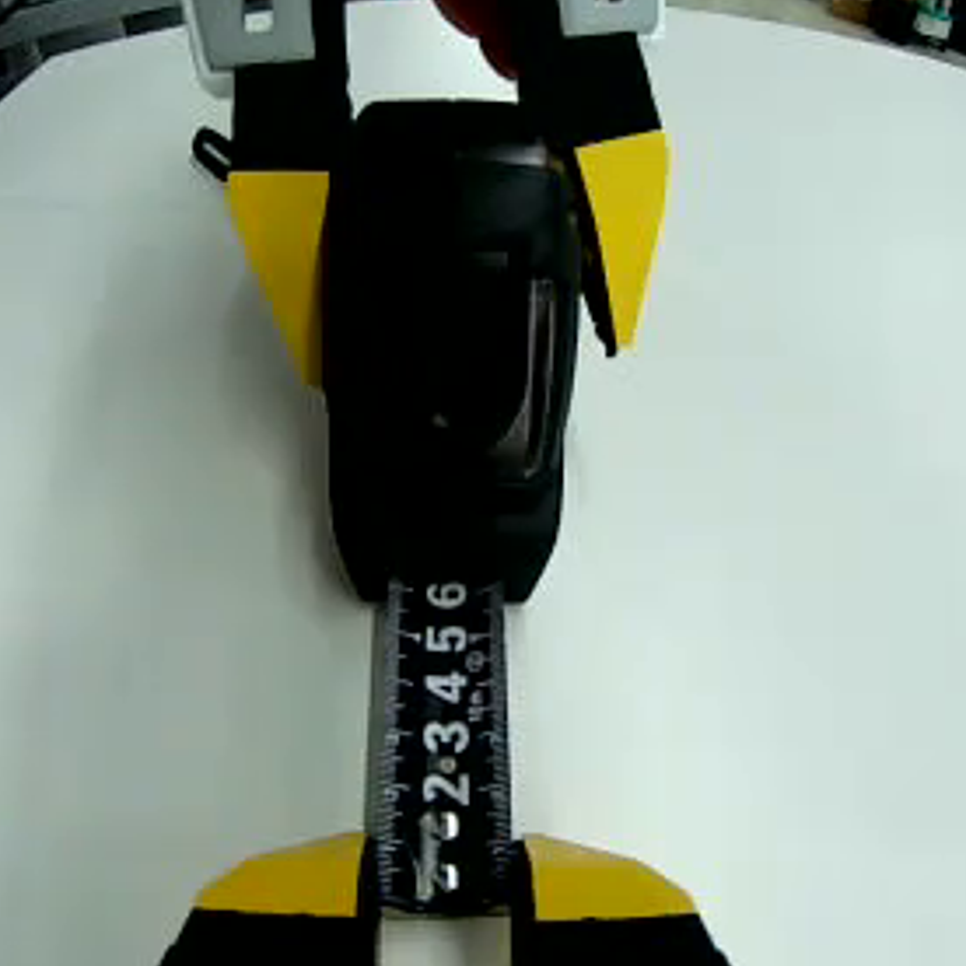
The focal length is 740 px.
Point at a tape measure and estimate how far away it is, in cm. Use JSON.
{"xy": [446, 722], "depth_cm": 12.8}
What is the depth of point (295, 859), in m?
0.094
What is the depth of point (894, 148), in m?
0.330
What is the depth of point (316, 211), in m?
0.134
